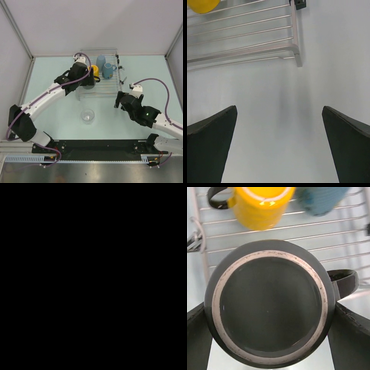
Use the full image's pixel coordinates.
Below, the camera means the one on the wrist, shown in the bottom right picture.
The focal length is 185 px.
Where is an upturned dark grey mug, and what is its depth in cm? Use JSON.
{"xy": [272, 307], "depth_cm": 11.4}
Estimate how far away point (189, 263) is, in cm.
32.9
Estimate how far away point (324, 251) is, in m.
0.378
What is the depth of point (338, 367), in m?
0.112
